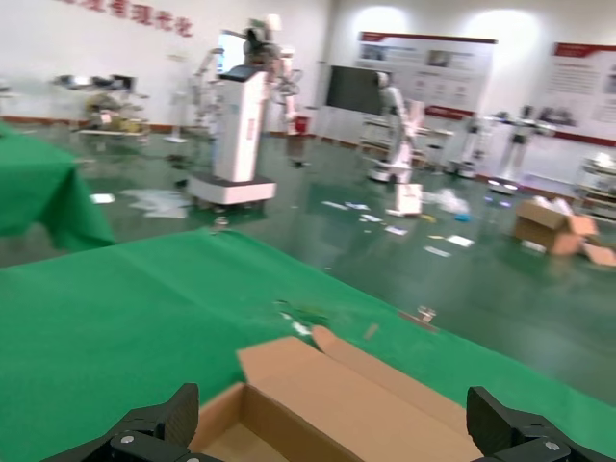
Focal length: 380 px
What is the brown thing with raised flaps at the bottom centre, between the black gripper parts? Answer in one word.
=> Box
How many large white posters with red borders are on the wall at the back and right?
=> There are two large posters.
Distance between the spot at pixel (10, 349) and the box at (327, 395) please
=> 0.38m.
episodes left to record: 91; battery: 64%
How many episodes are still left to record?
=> There are 91 episodes left to record.
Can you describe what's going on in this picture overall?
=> This is a large workshop or lab with a glossy green floor, white walls and several robot-like machines standing around. In front, an open cardboard box sits by a green cloth surface, with dark gripper parts at the bottom edge. Papers, plastic and other litter are scattered across the floor behind.
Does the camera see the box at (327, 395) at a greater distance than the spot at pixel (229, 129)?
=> No.
